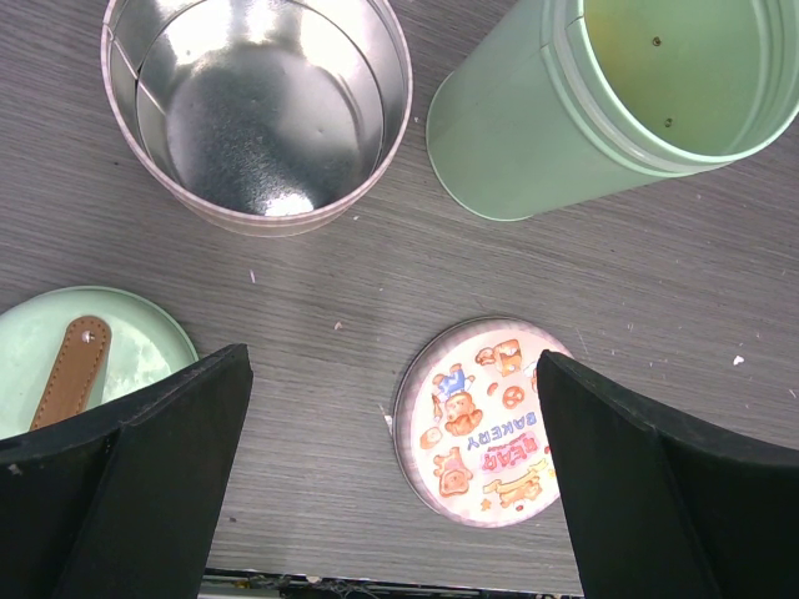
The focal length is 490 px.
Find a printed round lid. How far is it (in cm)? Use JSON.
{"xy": [470, 436], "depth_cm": 30.2}
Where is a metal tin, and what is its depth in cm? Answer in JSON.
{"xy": [265, 109], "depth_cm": 27.6}
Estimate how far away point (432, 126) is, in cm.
29.4
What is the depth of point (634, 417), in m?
0.091
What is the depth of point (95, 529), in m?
0.072
